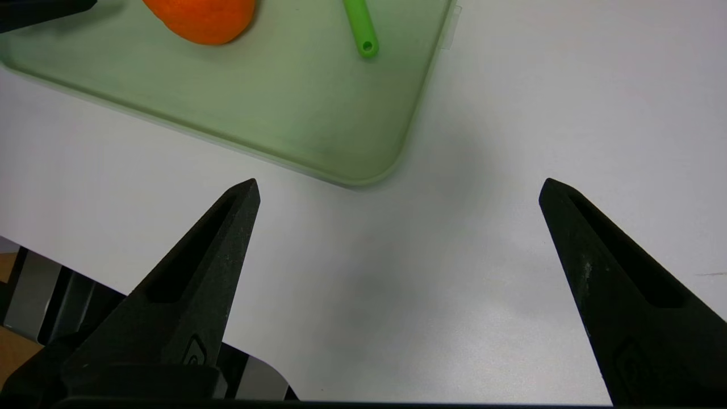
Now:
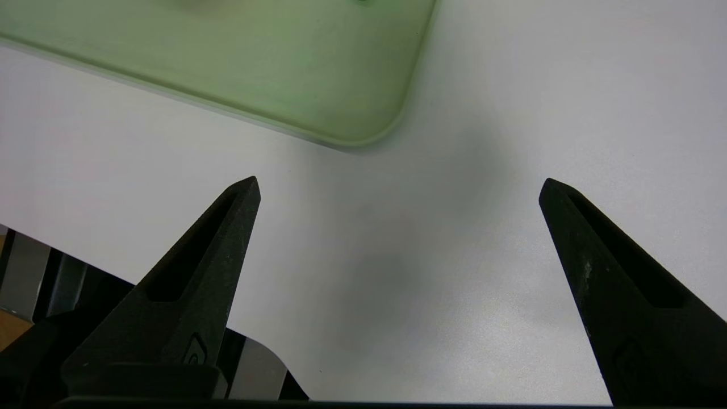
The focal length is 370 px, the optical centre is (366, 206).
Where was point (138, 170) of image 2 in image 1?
[158, 200]
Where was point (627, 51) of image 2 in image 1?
[595, 110]
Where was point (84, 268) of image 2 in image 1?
[91, 288]
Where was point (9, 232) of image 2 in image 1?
[21, 250]
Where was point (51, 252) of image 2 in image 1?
[60, 272]
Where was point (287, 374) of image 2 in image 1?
[288, 388]
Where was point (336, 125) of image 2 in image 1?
[342, 166]
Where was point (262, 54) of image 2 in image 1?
[277, 101]
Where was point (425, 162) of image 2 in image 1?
[421, 200]
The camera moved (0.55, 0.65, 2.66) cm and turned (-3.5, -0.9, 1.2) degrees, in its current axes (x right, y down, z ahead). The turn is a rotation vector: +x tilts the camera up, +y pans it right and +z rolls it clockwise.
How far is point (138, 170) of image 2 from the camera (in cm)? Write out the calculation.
In image 1: (158, 200)
Lens distortion: small
Without the rotation = (158, 200) rotated by (3.5, 0.9, -1.2) degrees = (165, 182)
Disparity in x = 165 - 138 = 27 px
Pixels from centre = 165 - 366 = -201 px
Depth = (focal length * move right - pixels from centre * move ahead) / disparity = (370 * 0.55 - (-201) * 2.66) / 27 = (203.5 - (-534.66)) / 27 = 738.16 / 27 = 27.3 cm
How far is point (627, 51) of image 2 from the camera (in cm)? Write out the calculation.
In image 1: (595, 110)
Lens distortion: small
Without the rotation = (595, 110) rotated by (3.5, 0.9, -1.2) degrees = (605, 79)
Disparity in y = 79 - 51 = 28 px
Pixels from centre = 79 - 206 = -127 px
Depth = (focal length * move down - pixels from centre * move ahead) / disparity = (370 * 0.65 - (-127) * 2.66) / 28 = (240.5 - (-337.82)) / 28 = 578.32 / 28 = 20.7 cm
